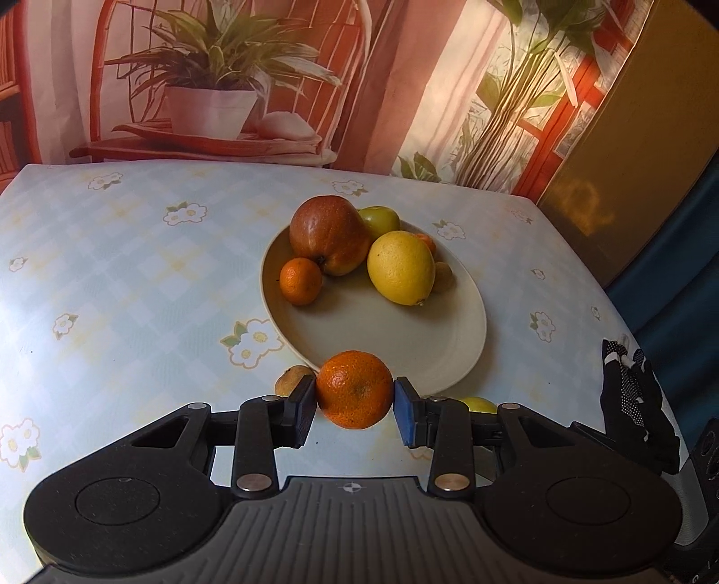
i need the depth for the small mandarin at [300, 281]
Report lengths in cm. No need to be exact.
About 24 cm.
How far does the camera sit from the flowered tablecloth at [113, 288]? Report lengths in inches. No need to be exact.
About 9 in.
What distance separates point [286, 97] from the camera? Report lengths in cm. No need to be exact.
About 42 cm.
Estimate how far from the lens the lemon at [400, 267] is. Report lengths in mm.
About 259 mm.
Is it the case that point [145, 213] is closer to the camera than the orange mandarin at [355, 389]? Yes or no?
No.
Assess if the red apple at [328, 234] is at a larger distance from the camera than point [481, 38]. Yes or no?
No.
